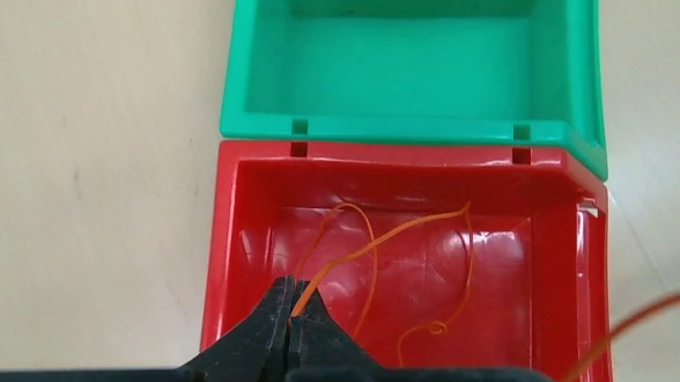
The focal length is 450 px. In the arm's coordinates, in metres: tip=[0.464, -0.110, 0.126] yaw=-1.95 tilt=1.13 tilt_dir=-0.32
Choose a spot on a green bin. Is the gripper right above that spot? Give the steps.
Green bin: pixel (403, 127)
Going straight down, the gripper lands at: (326, 311)
Error right in the picture ≈ 0.039 m
Error up in the picture ≈ 0.067 m
Picture right, in the arm's axes = (cos(yaw), sin(yaw)) = (cos(-1.95), sin(-1.95)) = (-0.370, -0.929)
Picture up, in the arm's axes = (-sin(yaw), cos(yaw)) = (0.929, -0.370)
Move = error right · picture right + error up · picture up = 0.039 · (-0.370, -0.929) + 0.067 · (0.929, -0.370) = (0.048, -0.061) m
New position = tip + move = (0.464, -0.110) + (0.048, -0.061) = (0.512, -0.171) m
Distance to move = √(0.048² + (-0.061)²) = 0.078 m
Lined up (within 0.02 m)? 0.078 ≥ 0.02, so no
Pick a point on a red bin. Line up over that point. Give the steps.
Red bin: pixel (215, 257)
Going straight down, the gripper lands at: (326, 311)
Error right in the picture ≈ -0.038 m
Error up in the picture ≈ 0.016 m
Picture right, in the arm's axes = (cos(yaw), sin(yaw)) = (cos(-1.95), sin(-1.95)) = (-0.370, -0.929)
Picture up, in the arm's axes = (-sin(yaw), cos(yaw)) = (0.929, -0.370)
Move = error right · picture right + error up · picture up = -0.038 · (-0.370, -0.929) + 0.016 · (0.929, -0.370) = (0.029, 0.029) m
New position = tip + move = (0.464, -0.110) + (0.029, 0.029) = (0.493, -0.081) m
Distance to move = √(0.029² + 0.029²) = 0.041 m
Lined up before the move (within 0.02 m)? 0.041 ≥ 0.02, so no
